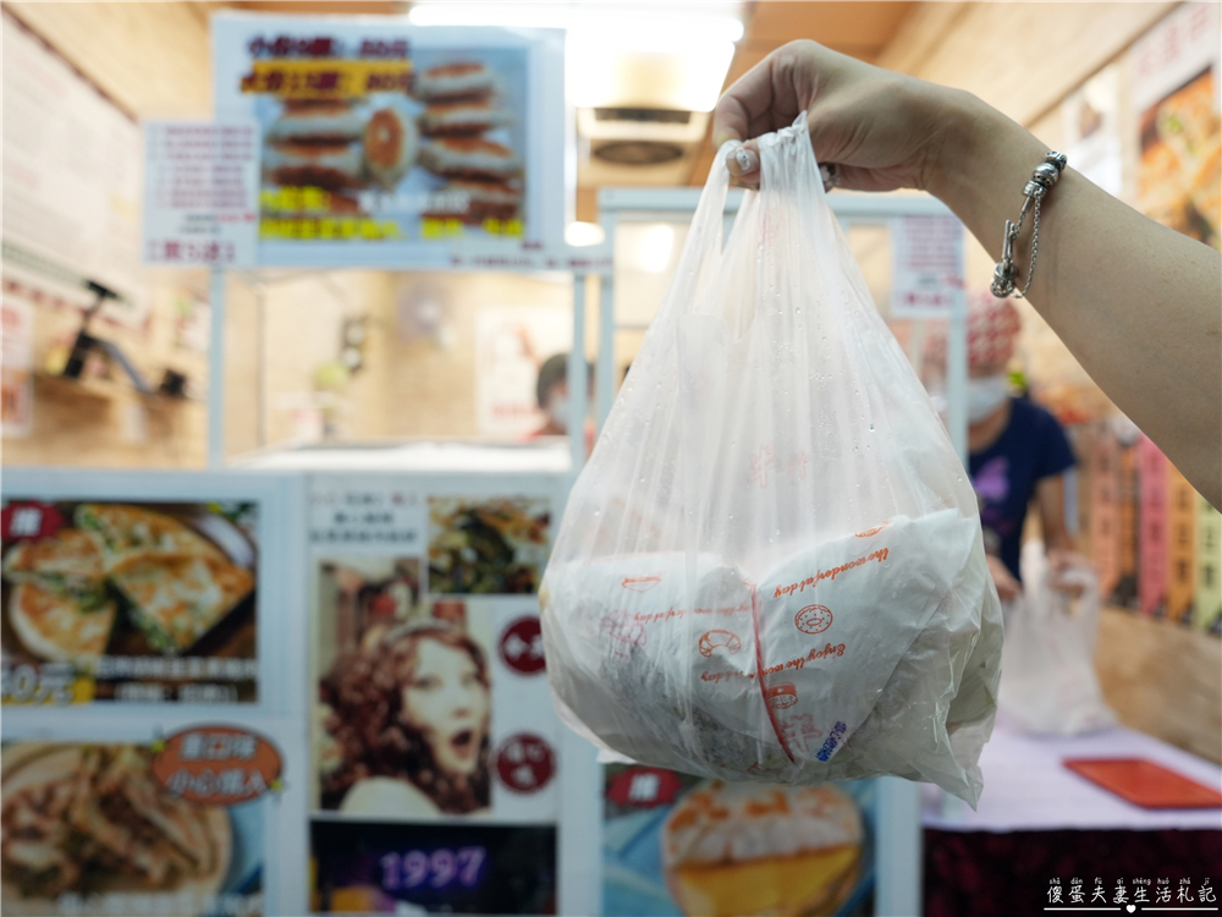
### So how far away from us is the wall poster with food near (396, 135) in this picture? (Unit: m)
1.394 meters or so.

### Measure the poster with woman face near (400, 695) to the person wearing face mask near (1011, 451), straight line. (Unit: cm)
approx 134.0 centimeters

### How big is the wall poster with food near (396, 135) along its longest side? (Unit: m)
It's about 0.540 meters long.

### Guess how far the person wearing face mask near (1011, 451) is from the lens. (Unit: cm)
The person wearing face mask near (1011, 451) sits about 189.7 centimeters away.

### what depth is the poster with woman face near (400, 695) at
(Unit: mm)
Maybe 1343 millimeters.

